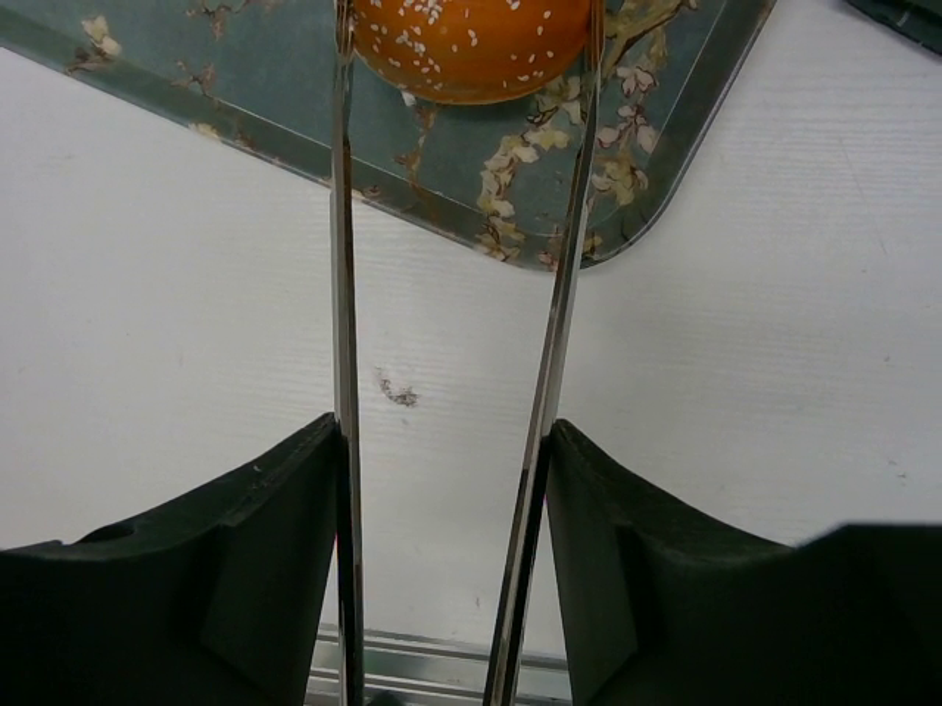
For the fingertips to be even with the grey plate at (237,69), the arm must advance 143 mm.
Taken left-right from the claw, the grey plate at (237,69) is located 83 mm left.
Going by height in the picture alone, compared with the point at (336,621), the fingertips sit higher.
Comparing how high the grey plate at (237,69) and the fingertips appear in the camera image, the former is higher.
